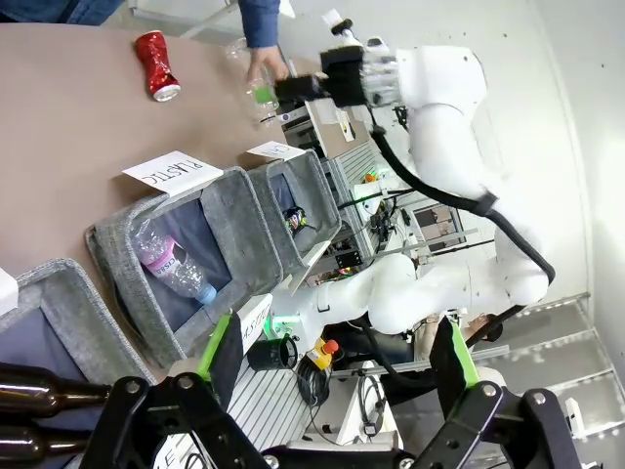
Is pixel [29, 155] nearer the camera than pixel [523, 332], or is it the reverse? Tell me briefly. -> It looks like pixel [29, 155] is nearer.
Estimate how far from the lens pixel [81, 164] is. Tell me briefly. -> It's about 408 millimetres away.
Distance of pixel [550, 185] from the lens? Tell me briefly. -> It's roughly 2954 millimetres from the lens.
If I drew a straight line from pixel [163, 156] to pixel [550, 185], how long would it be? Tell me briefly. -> I get 3592 millimetres.
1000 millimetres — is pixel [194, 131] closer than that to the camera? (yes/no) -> Yes
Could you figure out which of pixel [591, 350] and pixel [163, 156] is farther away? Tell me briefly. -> Farther: pixel [591, 350]
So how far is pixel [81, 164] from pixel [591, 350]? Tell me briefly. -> My estimate is 3863 millimetres.
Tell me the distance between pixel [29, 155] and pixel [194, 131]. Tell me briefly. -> It's about 350 millimetres.
